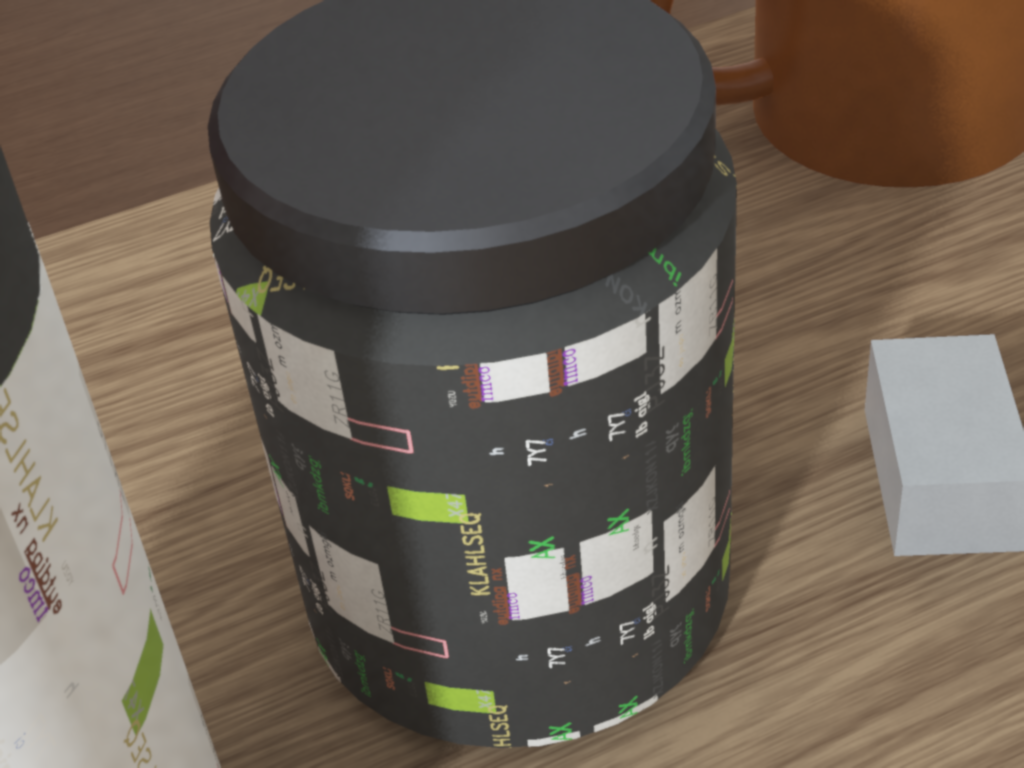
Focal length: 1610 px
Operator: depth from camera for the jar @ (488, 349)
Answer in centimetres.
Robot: 23.1 centimetres
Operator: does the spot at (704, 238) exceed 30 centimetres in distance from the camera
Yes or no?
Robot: No
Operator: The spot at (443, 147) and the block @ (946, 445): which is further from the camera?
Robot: The block @ (946, 445)
